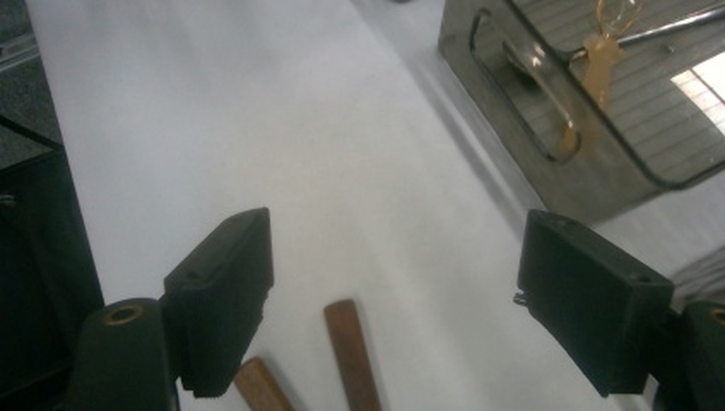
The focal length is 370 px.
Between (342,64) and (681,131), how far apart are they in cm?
21.2

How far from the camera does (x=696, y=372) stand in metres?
0.054

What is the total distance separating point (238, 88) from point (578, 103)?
7.79 inches

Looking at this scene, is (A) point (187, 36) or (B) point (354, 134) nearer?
(B) point (354, 134)

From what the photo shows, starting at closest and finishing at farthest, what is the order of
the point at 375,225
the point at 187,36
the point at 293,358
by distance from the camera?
the point at 293,358
the point at 375,225
the point at 187,36

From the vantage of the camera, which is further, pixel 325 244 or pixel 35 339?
pixel 35 339

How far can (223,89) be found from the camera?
0.806ft

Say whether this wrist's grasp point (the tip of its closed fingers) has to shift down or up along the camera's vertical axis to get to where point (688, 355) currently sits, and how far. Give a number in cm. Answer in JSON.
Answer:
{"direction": "down", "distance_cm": 1.7}

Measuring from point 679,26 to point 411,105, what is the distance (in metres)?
0.186

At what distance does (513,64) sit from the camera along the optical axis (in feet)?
0.776

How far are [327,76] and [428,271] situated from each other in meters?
0.141

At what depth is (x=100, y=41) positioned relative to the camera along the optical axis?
10.31 inches

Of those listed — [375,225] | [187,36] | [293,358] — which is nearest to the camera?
[293,358]

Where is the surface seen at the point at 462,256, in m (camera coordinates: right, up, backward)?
(0.055, -0.028, -0.205)

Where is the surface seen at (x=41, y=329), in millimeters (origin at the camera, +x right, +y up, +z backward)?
(-211, -81, -243)

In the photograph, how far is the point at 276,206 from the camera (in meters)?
0.219

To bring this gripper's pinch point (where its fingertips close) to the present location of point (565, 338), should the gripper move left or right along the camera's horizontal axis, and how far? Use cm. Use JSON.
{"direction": "right", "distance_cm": 3.5}

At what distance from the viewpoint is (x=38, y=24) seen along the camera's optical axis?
0.269 meters

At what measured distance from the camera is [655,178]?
0.135 metres

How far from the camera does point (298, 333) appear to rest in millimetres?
196

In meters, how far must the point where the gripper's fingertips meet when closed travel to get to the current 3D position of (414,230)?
0.101

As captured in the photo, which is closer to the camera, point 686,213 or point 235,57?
point 686,213

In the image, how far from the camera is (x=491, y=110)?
21.8 centimetres

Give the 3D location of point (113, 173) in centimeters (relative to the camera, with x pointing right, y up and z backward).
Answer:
(-15.4, 2.0, -23.0)

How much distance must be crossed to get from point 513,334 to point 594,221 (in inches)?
2.74

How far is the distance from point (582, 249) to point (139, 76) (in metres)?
0.282

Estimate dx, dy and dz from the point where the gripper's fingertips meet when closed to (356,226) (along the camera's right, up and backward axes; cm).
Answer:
(-1.2, -0.5, -10.0)
